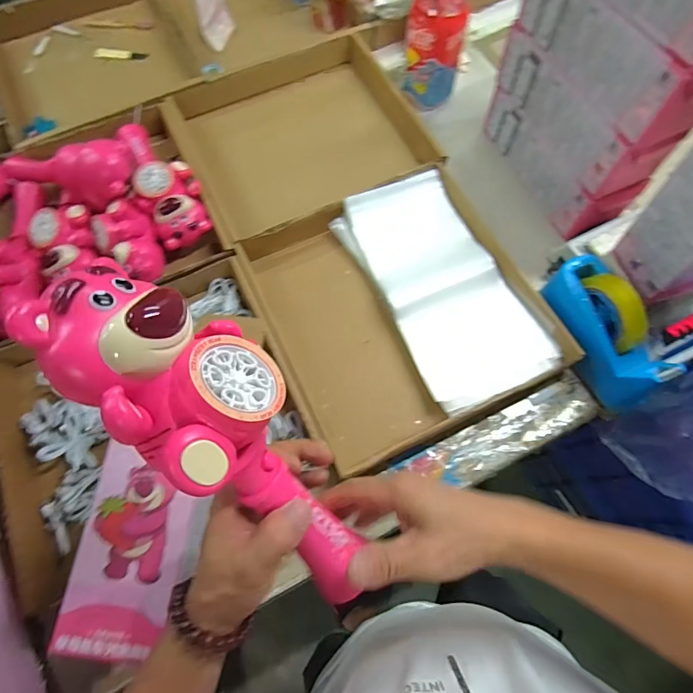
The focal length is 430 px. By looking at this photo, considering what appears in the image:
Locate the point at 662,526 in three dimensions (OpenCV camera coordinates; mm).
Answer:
(610, 347, 833)

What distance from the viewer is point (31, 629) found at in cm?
51.1

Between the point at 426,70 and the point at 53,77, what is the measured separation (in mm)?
719

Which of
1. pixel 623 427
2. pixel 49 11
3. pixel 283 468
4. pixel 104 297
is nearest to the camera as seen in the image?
pixel 104 297

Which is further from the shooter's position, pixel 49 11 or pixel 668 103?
pixel 49 11

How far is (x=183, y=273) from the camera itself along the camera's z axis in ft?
2.13

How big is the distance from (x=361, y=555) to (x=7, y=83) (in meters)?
1.06

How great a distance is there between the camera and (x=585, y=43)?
53.4 cm

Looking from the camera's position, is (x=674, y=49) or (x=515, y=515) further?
(x=674, y=49)

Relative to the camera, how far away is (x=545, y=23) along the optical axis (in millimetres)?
576

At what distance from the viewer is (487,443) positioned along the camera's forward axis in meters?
0.59

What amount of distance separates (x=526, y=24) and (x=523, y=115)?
0.12 metres

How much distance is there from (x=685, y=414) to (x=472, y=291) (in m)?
0.32

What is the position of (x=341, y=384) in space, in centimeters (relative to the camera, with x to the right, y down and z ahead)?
(-0.8, 5.7, 63.7)

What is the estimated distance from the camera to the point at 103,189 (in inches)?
25.21

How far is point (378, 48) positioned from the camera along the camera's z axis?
871mm

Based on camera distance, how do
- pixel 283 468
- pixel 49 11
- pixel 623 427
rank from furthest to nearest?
pixel 49 11
pixel 623 427
pixel 283 468

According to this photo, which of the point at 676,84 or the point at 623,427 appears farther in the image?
the point at 623,427

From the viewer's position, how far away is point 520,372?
59.9 cm

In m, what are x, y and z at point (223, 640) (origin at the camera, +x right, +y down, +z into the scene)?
(-0.078, 0.188, 0.275)

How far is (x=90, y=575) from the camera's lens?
1.351 feet

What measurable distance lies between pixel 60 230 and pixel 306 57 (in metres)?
0.54

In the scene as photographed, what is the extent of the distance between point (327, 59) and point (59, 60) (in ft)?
1.75
